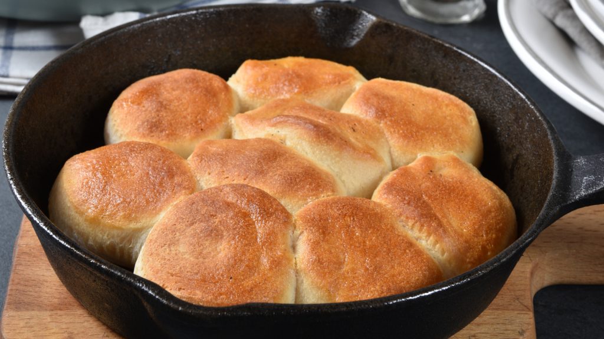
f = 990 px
**Question:** distance from camera to the bread roll cluster? [cm]
**Answer:** 47.5 cm

**Question:** How big is the bread roll cluster along its longest side? [cm]
**Answer:** 21.9 cm

**Question:** How wide is the baked dinner roll at <223, 249> where the fingers would close on it? [cm]
**Answer:** 6.7 cm

